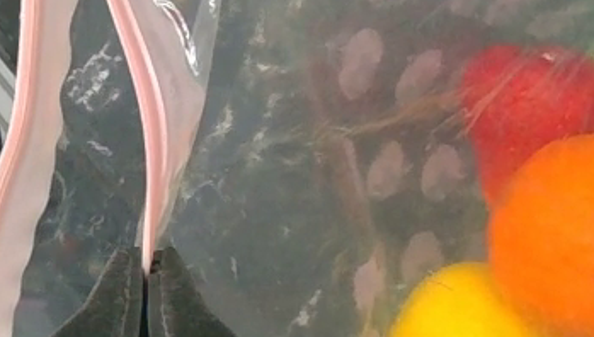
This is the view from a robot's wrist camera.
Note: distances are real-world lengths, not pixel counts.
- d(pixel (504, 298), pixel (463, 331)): 0.8in.
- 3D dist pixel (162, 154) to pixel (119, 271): 1.1in.
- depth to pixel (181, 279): 4.7in.
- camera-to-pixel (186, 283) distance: 4.6in.
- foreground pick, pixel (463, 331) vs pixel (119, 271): Pixel (119, 271).
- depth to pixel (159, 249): 5.2in.
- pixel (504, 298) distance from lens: 12.1in.
